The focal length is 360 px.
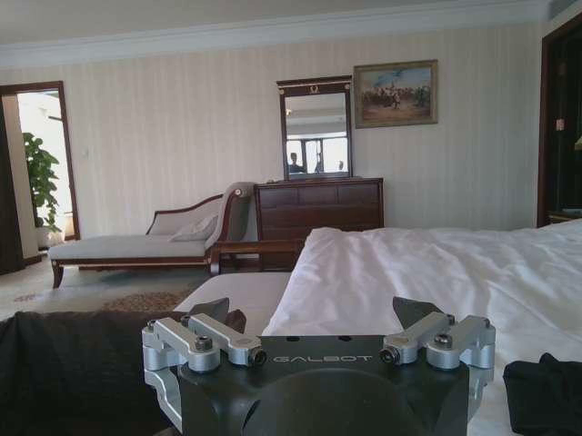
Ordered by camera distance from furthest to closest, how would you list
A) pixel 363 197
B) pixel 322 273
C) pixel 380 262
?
pixel 363 197, pixel 380 262, pixel 322 273

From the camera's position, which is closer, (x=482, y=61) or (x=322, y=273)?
(x=322, y=273)

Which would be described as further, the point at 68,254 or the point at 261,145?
the point at 261,145

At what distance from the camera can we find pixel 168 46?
3.69 metres

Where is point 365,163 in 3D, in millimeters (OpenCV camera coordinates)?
(738, -612, 3656)

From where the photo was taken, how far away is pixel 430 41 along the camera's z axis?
345.5 cm

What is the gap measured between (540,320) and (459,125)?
335.1 cm

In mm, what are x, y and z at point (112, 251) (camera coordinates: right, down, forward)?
(-1613, 251, 3202)

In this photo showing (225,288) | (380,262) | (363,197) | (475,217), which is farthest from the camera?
(475,217)

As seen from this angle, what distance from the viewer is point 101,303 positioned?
2.80m

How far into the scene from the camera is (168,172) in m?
3.84

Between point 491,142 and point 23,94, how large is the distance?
5.19 metres

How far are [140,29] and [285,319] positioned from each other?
3.98 metres

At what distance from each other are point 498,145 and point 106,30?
4085 mm

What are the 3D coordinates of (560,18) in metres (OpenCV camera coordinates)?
(2.322, -1.776, 3.098)

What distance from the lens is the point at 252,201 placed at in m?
3.66

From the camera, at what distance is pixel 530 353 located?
1.667 feet

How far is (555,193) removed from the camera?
3365 millimetres

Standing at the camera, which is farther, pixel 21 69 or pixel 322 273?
pixel 21 69

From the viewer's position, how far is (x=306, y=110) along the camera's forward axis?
360.6cm

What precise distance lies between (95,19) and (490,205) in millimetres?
4244

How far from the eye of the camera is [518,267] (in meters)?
0.94

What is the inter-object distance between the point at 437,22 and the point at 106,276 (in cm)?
413.6
